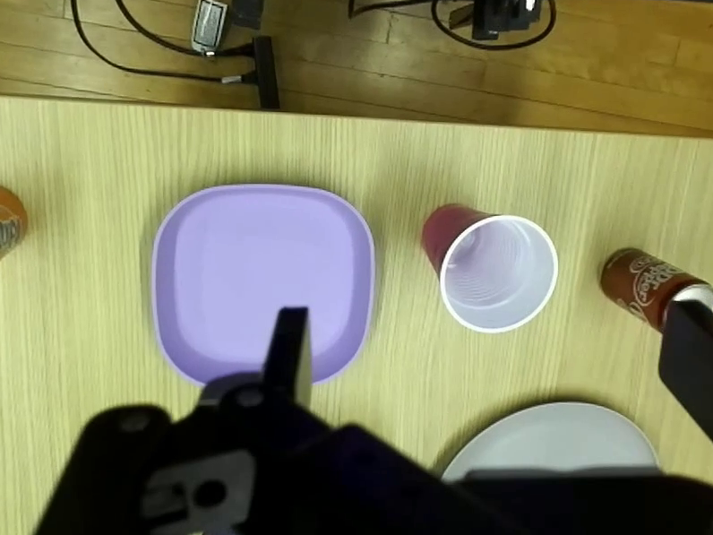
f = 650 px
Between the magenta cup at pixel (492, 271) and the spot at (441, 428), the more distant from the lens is the spot at (441, 428).
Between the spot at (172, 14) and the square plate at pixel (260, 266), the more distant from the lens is the spot at (172, 14).
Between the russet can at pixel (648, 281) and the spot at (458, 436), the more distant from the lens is the spot at (458, 436).
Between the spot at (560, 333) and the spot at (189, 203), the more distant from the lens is the spot at (560, 333).
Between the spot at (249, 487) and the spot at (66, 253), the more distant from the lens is the spot at (66, 253).
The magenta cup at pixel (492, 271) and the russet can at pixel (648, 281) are 13.9cm apart.
